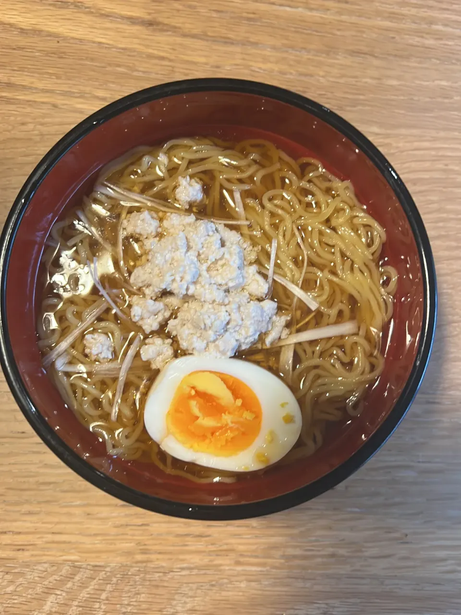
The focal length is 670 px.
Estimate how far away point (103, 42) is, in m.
0.247
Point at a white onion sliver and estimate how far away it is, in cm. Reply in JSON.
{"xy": [124, 375], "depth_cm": 24.4}
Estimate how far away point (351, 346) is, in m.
0.250
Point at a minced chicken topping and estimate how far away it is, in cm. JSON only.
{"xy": [199, 288], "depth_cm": 23.4}
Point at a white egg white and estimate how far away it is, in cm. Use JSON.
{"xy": [259, 386], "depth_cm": 23.6}
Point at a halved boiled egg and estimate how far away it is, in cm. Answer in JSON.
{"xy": [223, 414], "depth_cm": 23.4}
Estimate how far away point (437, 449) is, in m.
0.238
